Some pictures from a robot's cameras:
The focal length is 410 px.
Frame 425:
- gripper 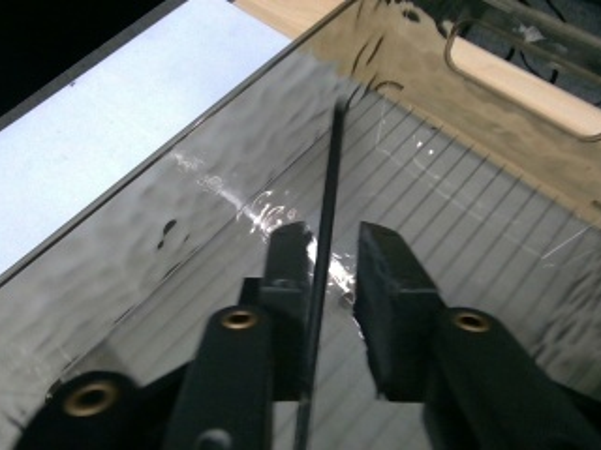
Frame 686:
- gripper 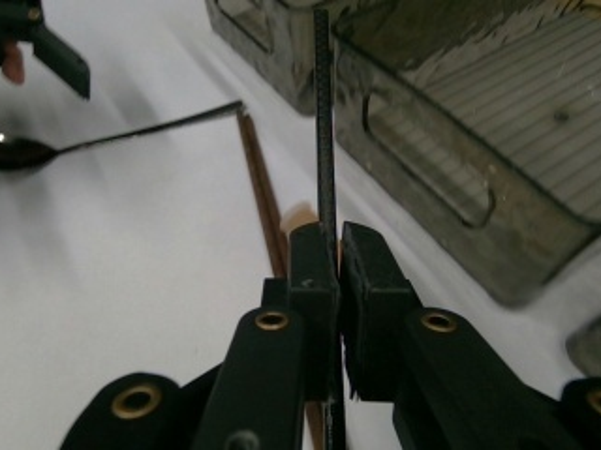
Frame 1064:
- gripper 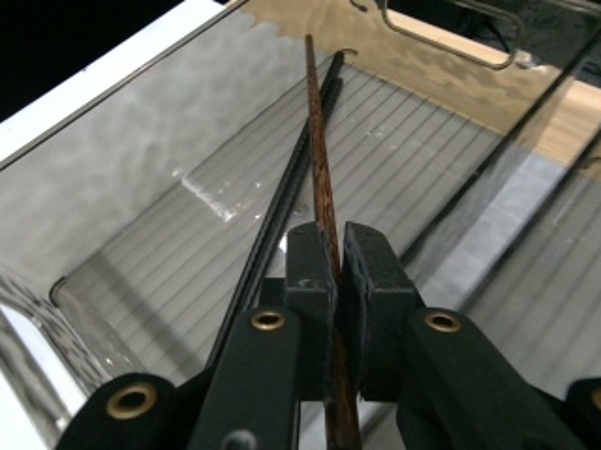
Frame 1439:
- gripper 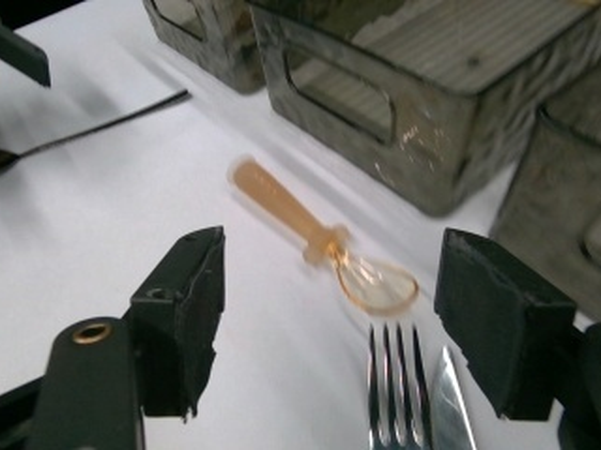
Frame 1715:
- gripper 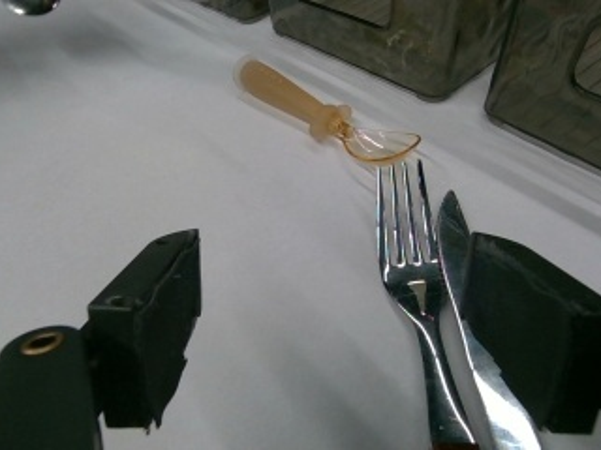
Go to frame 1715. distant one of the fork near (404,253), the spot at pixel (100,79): spot at pixel (100,79)
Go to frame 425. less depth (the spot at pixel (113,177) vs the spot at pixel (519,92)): spot at pixel (519,92)
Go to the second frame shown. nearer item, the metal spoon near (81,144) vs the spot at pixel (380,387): spot at pixel (380,387)
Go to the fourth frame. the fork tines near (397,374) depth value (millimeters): 167
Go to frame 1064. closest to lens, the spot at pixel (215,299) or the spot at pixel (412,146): spot at pixel (215,299)
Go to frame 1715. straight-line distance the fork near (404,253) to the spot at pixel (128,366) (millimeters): 120
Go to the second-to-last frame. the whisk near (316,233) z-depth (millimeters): 203
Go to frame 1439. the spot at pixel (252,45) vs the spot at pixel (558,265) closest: spot at pixel (558,265)
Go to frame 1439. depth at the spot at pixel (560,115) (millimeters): 154
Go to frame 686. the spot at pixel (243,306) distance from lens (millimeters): 207
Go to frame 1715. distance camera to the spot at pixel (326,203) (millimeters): 187
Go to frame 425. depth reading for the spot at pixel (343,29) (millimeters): 193
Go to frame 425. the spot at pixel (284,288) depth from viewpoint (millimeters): 78
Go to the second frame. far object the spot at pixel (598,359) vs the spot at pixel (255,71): spot at pixel (255,71)
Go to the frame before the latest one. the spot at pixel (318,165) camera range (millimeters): 247
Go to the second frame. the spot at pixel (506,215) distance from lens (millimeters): 164
